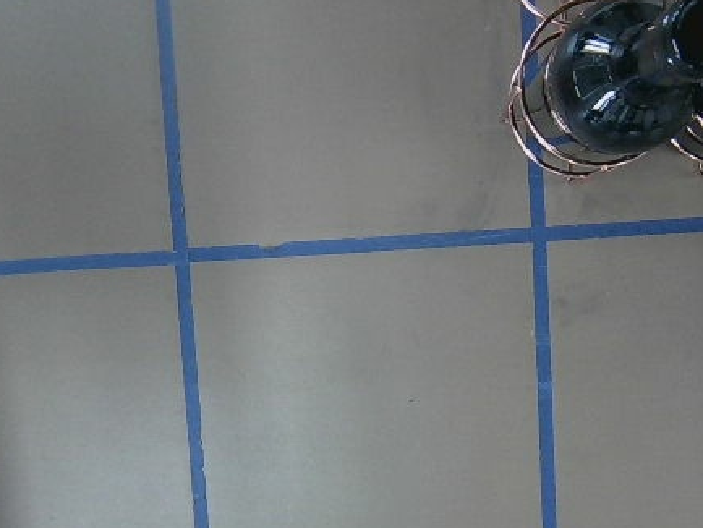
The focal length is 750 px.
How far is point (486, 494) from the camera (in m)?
0.53
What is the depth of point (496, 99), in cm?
50.2
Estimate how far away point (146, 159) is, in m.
0.52
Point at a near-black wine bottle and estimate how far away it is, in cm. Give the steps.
Location: (611, 91)
Edges: (576, 21), (692, 106)
Size in pixels = sqrt((692 - 576)^2 + (106 - 21)^2) = 144 px
True size ≈ 6.5 cm
Depth = focal length * true size / size in pixels = 750 * 6.5 / 144 = 33.9 cm
